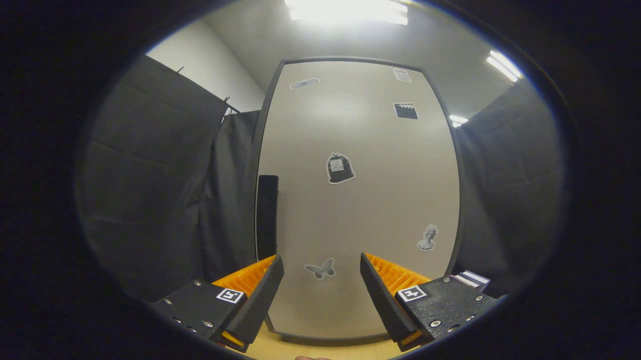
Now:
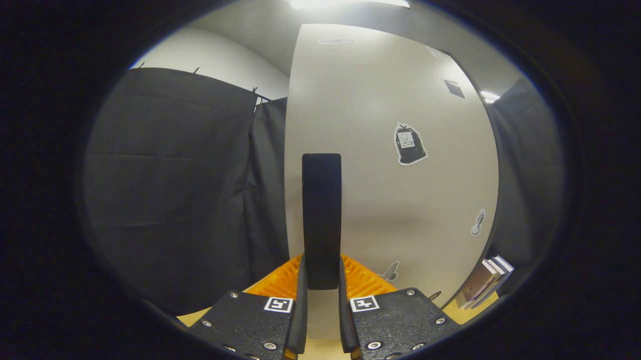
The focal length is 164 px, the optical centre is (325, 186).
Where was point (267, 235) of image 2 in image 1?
[220, 250]
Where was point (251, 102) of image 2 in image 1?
[220, 112]
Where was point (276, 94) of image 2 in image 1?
[246, 106]
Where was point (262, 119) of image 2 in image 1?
[227, 131]
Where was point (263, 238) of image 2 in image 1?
[217, 253]
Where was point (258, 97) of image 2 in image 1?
[228, 107]
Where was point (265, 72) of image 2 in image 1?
[241, 83]
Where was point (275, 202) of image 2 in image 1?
[229, 216]
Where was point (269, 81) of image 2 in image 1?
[243, 92]
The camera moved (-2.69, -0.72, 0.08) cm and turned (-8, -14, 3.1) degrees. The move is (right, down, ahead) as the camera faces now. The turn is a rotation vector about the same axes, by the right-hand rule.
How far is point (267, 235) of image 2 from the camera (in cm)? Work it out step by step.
Same point in image 1: (220, 250)
Lens distortion: too large to triangulate
Depth by eye ~ 92.9 cm
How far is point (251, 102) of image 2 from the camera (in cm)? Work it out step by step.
Same point in image 1: (220, 112)
Lens distortion: too large to triangulate
Depth by eye ~ 106.9 cm
